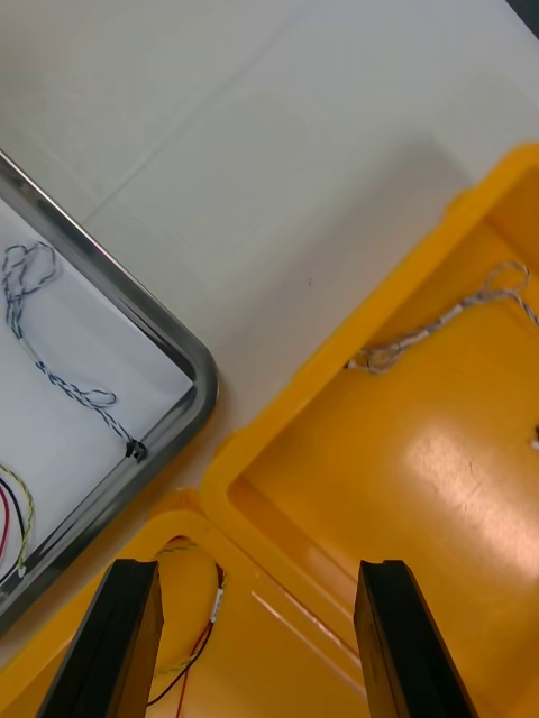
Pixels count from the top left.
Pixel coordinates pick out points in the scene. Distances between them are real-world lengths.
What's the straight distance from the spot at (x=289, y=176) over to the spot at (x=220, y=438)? About 194 mm apart.
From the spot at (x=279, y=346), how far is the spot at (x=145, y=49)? ~225 mm
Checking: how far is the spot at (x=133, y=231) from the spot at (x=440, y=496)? Straight line: 298 mm.
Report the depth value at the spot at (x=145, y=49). That's 303 mm.
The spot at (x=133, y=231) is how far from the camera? Roughly 307 mm from the viewpoint.
